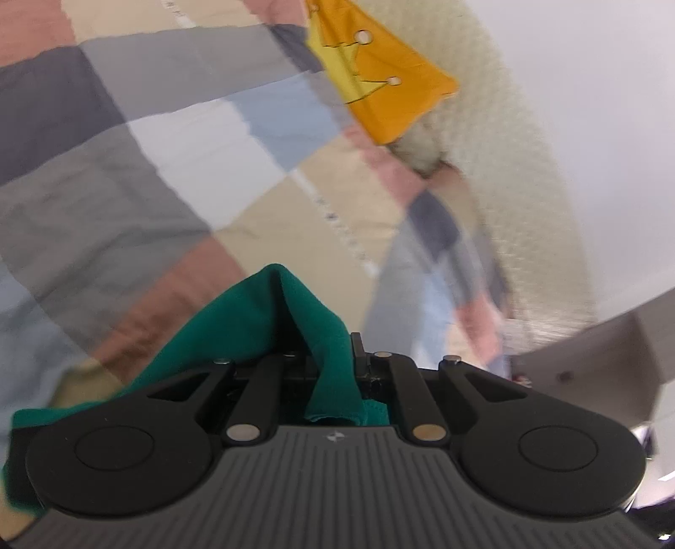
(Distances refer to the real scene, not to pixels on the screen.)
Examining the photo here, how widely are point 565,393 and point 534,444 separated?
1929 mm

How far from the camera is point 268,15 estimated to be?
564mm

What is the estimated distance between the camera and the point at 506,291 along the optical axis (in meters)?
1.120

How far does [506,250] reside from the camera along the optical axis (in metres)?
1.092

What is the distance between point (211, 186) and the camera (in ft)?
1.122

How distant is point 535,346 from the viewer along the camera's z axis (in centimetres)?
129.1

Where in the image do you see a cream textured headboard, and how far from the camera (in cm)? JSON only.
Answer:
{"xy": [519, 139], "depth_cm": 89.1}

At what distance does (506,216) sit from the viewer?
1031 millimetres

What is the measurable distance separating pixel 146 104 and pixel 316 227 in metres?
0.304

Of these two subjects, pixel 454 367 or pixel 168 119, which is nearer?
pixel 454 367

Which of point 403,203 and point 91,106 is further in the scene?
point 403,203

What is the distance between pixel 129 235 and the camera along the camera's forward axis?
0.242 metres

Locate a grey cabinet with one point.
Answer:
[612, 359]

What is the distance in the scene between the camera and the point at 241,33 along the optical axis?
0.481m

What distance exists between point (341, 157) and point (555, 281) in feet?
3.478

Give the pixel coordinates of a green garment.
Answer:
(249, 321)

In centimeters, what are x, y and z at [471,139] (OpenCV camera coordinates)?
(45.2, -42.2, 93.6)

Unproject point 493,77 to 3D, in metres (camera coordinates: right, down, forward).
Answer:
(0.513, -0.616, 0.811)

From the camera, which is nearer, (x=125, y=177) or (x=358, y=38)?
(x=125, y=177)

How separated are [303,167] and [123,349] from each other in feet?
1.315
